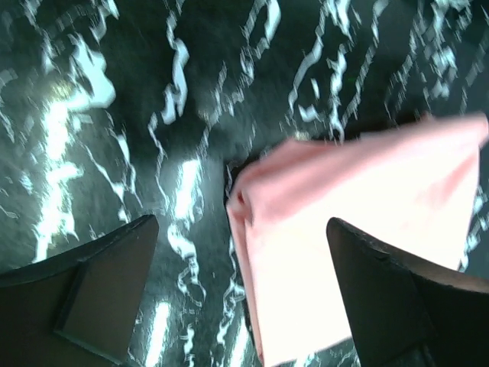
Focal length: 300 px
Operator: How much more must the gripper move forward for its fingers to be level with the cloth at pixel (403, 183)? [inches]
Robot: 3.6 inches from the fingertips.
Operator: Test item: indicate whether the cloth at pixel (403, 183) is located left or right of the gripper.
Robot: I'd say right.
